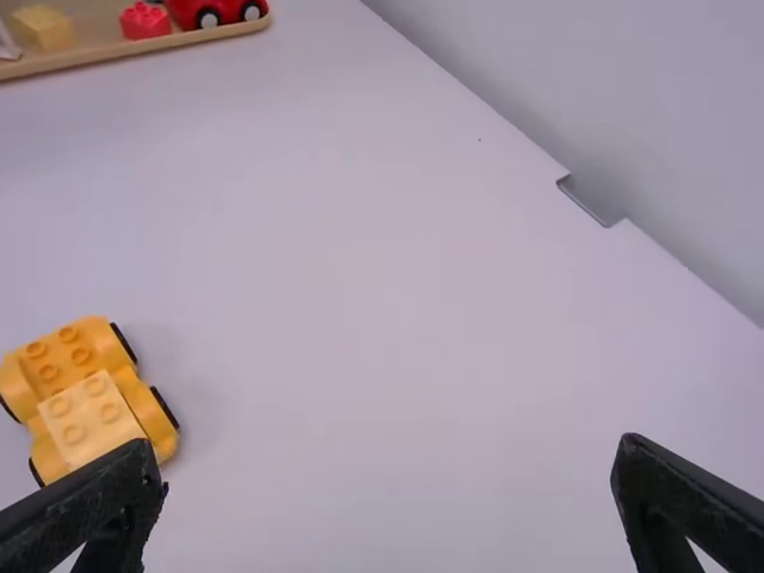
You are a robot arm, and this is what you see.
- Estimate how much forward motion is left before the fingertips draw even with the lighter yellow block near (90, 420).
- roughly 9.3 cm
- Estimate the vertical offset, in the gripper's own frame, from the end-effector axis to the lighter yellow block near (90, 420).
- 7.2 cm down
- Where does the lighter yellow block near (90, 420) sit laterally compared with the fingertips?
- 13.4 cm left
